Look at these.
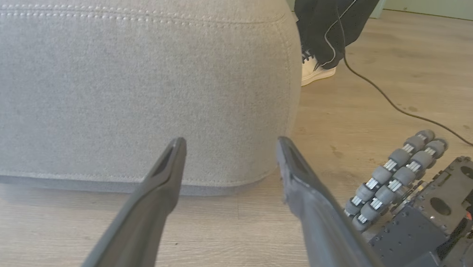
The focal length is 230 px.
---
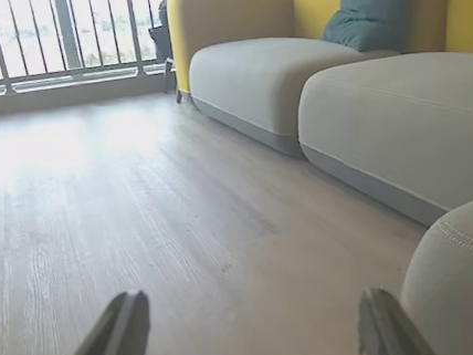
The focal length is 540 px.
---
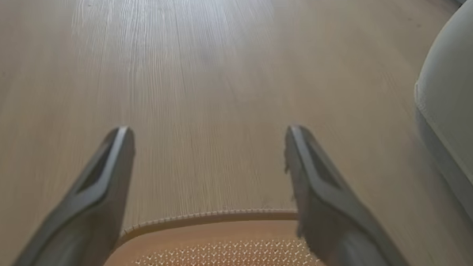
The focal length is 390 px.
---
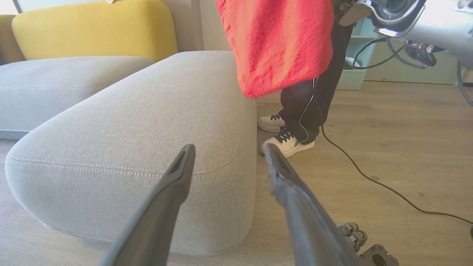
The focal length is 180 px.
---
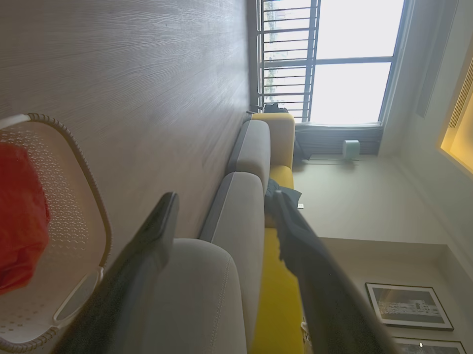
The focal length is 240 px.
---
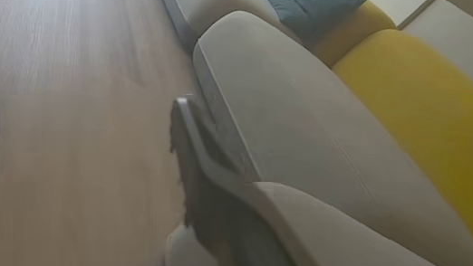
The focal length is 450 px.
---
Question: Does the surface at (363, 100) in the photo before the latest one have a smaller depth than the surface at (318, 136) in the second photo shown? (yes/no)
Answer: no

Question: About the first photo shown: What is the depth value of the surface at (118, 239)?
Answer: approximately 68mm

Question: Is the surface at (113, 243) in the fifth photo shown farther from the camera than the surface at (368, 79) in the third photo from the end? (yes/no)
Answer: no

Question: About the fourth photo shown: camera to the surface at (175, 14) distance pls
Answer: approximately 1248mm

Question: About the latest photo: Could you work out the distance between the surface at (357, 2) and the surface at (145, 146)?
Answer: approximately 1238mm

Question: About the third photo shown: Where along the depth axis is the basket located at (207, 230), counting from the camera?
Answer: approximately 445mm

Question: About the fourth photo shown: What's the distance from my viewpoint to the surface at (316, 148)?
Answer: approximately 930mm

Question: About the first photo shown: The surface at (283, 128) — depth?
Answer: approximately 305mm

